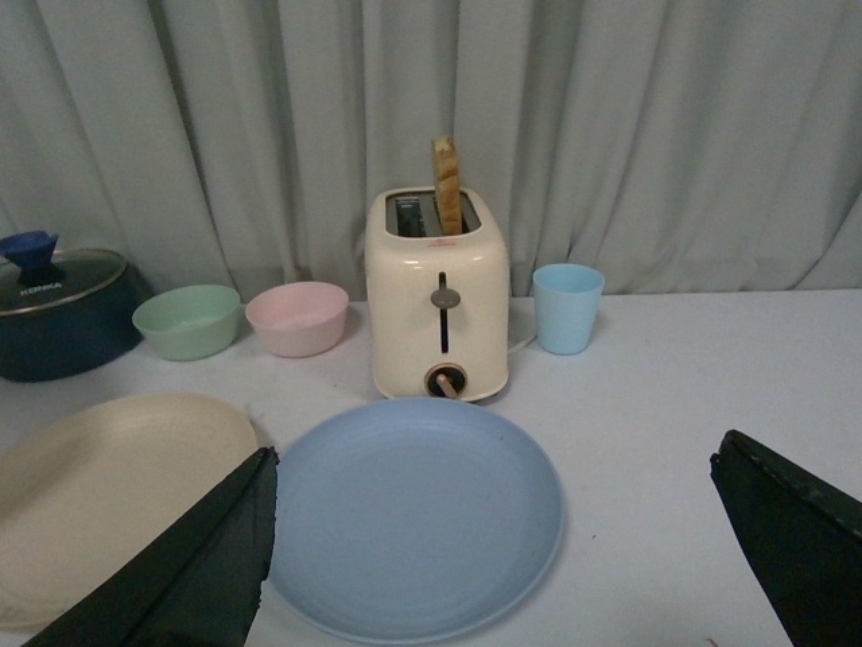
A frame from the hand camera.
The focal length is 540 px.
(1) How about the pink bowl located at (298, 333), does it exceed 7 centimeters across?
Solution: Yep
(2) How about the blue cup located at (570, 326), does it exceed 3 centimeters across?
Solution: Yep
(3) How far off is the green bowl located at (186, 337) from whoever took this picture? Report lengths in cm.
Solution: Around 58.7 centimeters.
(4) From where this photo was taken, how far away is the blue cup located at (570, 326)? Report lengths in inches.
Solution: Maybe 22.9 inches.
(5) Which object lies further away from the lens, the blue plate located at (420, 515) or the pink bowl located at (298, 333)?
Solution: The pink bowl, it's more distant.
